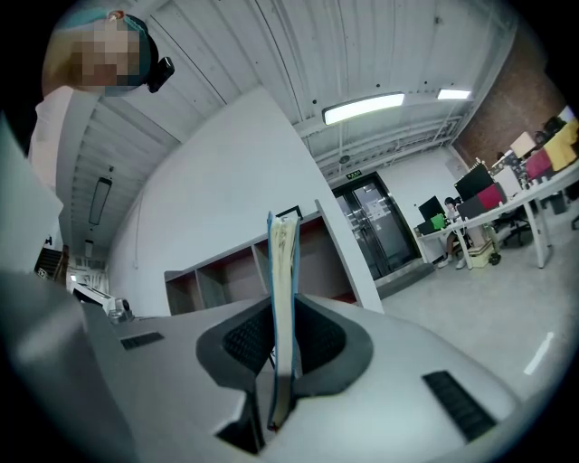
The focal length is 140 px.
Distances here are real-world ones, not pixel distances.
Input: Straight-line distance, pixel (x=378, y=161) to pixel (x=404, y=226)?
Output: around 172 cm
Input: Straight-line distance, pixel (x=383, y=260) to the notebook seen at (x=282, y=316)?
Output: around 353 cm
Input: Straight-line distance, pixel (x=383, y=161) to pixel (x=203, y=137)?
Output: around 370 cm
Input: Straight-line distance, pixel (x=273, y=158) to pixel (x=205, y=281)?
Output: around 69 cm
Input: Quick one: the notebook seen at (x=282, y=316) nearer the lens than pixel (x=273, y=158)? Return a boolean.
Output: true
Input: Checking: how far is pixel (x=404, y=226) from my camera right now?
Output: around 275 cm
